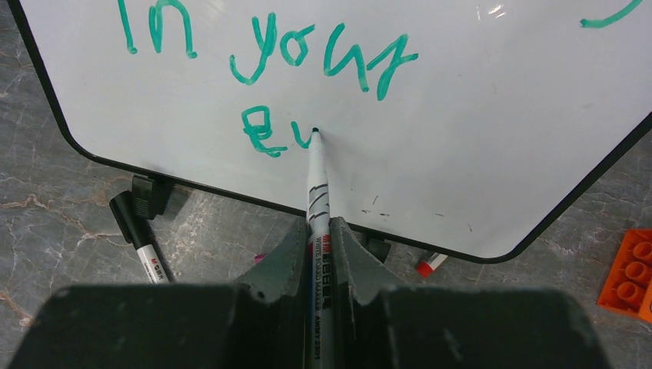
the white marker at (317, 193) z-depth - 14.5 centimeters
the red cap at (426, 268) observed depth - 23.0 centimeters
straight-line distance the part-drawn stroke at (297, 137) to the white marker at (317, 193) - 4.8 centimeters
